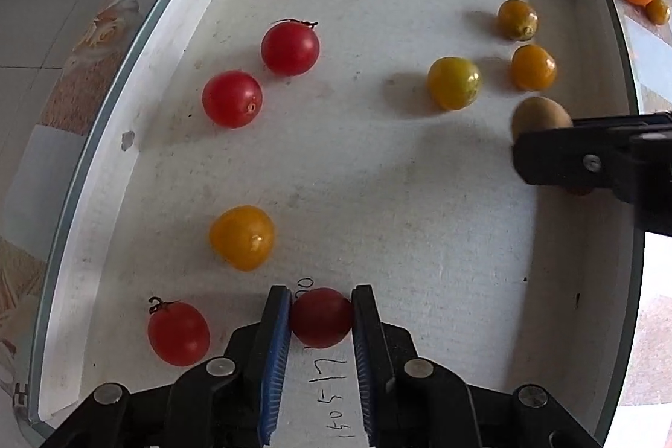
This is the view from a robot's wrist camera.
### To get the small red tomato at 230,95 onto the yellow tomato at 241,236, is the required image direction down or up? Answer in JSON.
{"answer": "down"}

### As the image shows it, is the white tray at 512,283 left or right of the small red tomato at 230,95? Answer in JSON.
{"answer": "right"}

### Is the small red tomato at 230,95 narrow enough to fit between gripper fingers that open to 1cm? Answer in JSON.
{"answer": false}

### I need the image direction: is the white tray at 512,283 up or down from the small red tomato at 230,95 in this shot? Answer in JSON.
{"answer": "down"}

